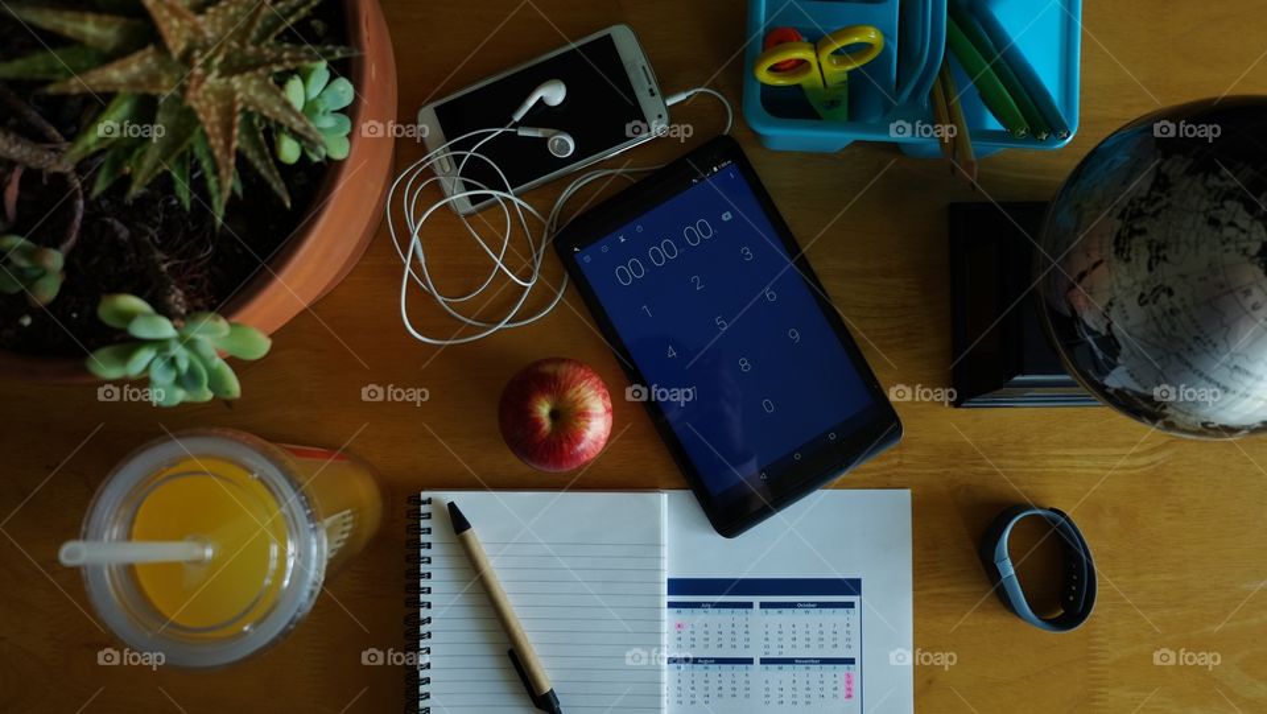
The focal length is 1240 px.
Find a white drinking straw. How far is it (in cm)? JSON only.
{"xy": [132, 552], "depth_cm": 55.4}
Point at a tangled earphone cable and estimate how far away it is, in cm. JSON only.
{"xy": [511, 219], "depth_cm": 69.4}
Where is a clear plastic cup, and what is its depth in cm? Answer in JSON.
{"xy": [246, 537], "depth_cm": 58.8}
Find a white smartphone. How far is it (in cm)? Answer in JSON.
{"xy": [585, 115], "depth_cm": 68.7}
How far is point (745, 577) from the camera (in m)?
0.69
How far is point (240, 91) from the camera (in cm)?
50.0
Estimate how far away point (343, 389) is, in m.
0.69
